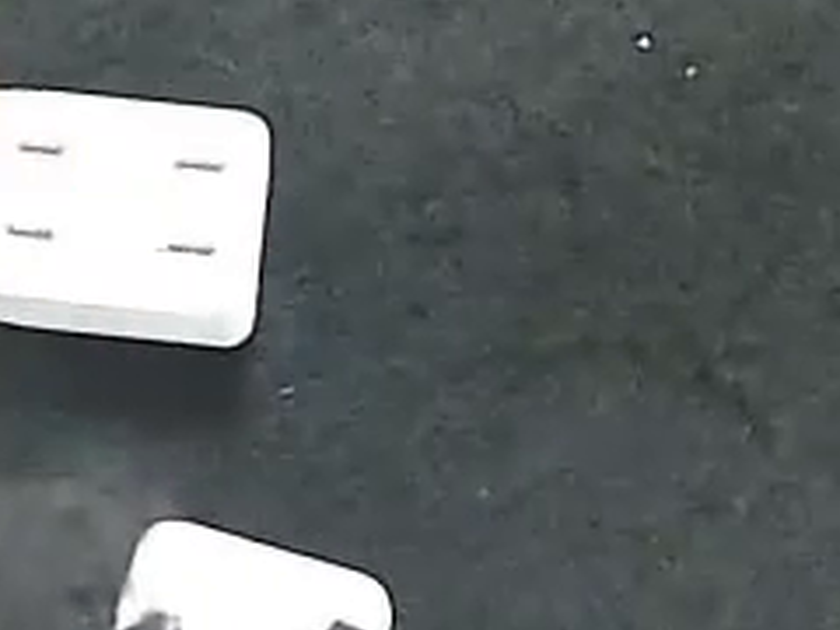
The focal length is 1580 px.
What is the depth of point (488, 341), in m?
0.237
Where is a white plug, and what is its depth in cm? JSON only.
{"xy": [75, 211], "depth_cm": 21.1}
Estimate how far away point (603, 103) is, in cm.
24.6
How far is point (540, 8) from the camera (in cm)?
24.6
